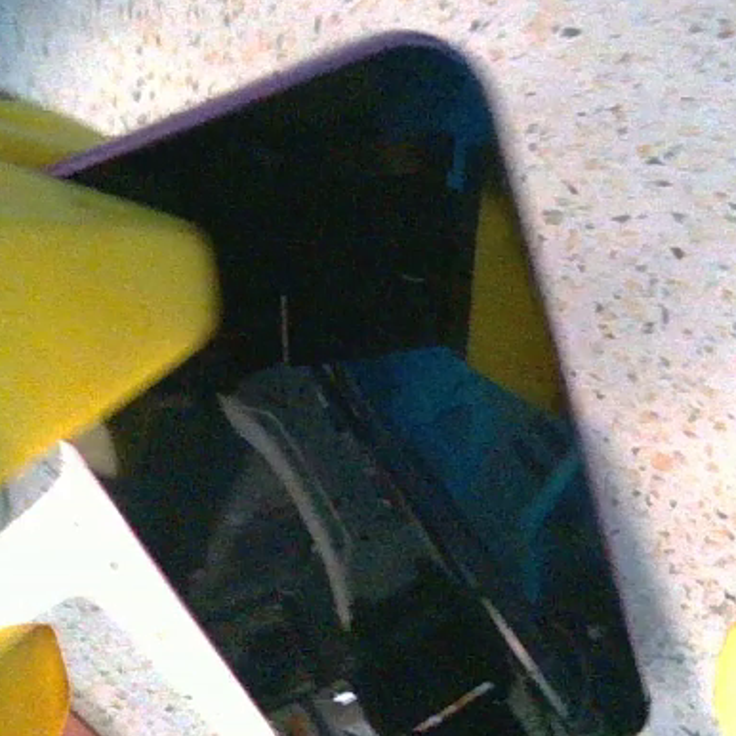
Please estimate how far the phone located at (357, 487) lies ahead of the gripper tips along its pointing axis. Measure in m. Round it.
roughly 0.03 meters
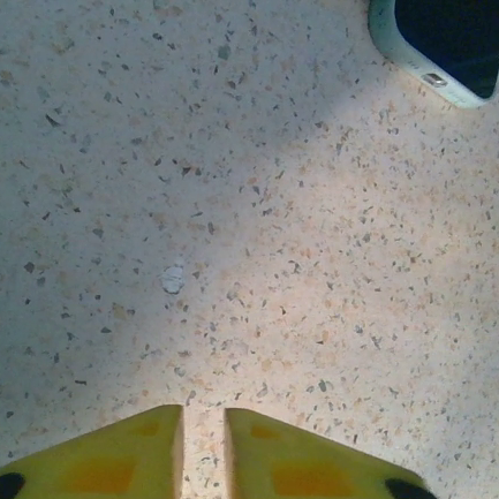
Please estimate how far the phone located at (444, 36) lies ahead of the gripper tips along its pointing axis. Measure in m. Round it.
roughly 0.13 meters
